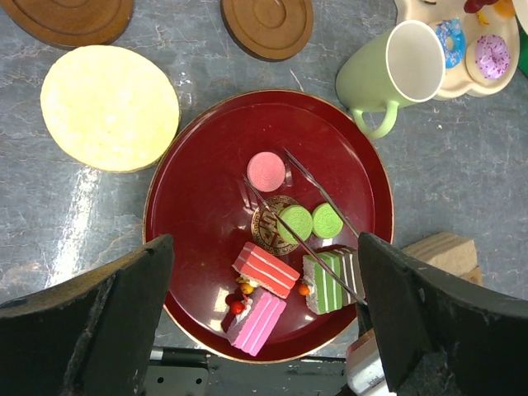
Query: In the unaltered camera image, is the yellow disc to the right or left of the gripper?
Result: left
Query: After turning this image a quarter turn clockwise, is the green mug above or below the yellow disc?
Result: below
Query: If the camera rolled a half turn around its lens axis, which side of the image would the green mug be on, right or left?
Result: left
